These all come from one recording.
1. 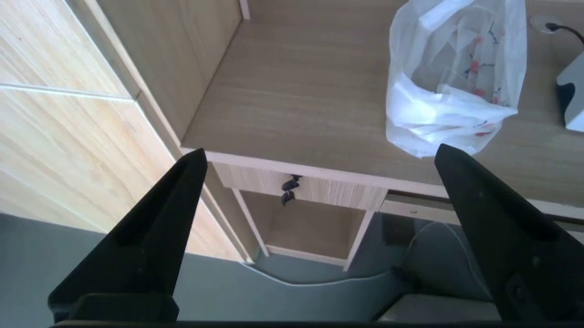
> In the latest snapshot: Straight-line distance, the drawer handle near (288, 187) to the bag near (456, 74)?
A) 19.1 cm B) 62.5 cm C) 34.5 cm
C
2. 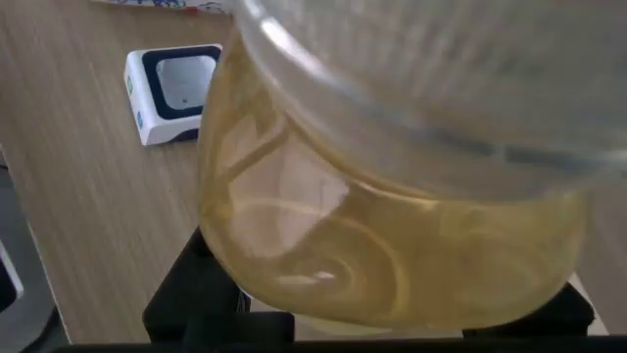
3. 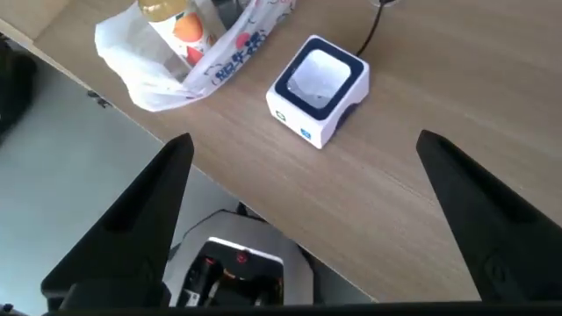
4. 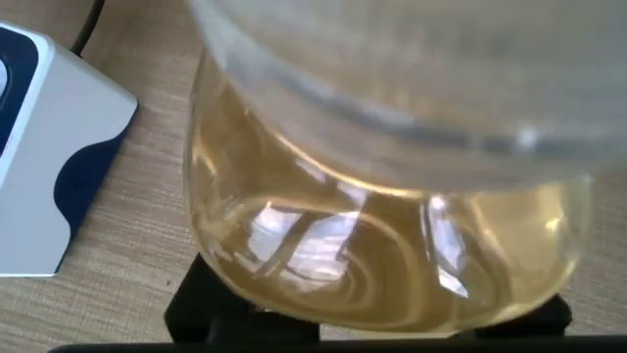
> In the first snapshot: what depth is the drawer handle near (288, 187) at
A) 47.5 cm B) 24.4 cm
A
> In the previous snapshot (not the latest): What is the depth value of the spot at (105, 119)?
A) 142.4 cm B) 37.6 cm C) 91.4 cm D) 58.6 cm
A
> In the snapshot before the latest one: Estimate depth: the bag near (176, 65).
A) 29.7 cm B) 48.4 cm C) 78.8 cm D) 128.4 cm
B
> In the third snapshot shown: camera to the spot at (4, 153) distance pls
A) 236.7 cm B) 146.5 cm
B
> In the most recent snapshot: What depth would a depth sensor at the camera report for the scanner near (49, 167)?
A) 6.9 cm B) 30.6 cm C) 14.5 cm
C
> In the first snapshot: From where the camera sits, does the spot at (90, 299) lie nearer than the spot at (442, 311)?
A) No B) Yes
B
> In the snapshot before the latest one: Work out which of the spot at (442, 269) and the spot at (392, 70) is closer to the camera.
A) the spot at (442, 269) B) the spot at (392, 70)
A
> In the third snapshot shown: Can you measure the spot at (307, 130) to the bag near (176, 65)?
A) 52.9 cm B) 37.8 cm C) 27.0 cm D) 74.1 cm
C
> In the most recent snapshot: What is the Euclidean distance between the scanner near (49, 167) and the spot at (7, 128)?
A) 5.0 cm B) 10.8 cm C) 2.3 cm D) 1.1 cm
C
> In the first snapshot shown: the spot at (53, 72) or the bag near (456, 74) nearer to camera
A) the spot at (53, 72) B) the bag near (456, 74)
A
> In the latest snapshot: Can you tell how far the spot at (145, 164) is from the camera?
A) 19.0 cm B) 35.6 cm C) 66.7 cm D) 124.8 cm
A
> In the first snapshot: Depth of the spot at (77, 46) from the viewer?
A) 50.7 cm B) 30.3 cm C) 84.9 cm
B
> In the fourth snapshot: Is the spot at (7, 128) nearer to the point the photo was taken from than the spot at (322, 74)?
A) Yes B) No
A
